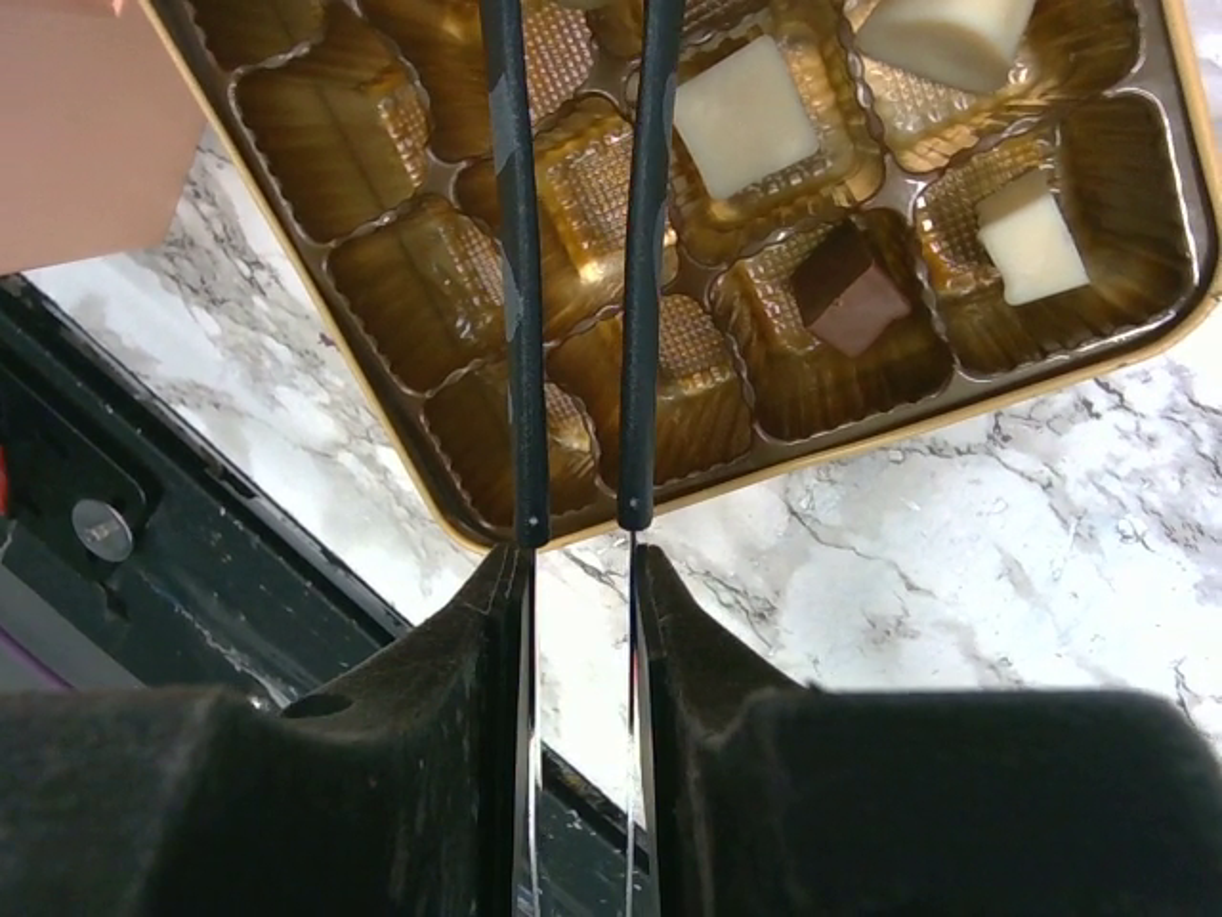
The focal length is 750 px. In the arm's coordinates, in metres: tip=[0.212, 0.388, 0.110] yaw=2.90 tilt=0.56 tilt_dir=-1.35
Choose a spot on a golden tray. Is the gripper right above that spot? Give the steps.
Golden tray: pixel (346, 106)
Spot straight below the gripper: (649, 466)
Gap right in the image ≈ -0.087 m
Gap up in the image ≈ 0.090 m
Image right, in the arm's axes = (cos(yaw), sin(yaw)) = (cos(2.90), sin(2.90)) = (-0.971, 0.239)
Image up, in the arm's axes = (-sin(yaw), cos(yaw)) = (-0.239, -0.971)
Move = gap right · image right + gap up · image up = -0.087 · (-0.971, 0.239) + 0.090 · (-0.239, -0.971) = (0.063, -0.108) m
New position = tip + move = (0.212, 0.388) + (0.063, -0.108) = (0.275, 0.280) m
Length of the move = √(0.063² + (-0.108)²) = 0.125 m
Lined up (within 0.02 m)? 0.125 ≥ 0.02, so no
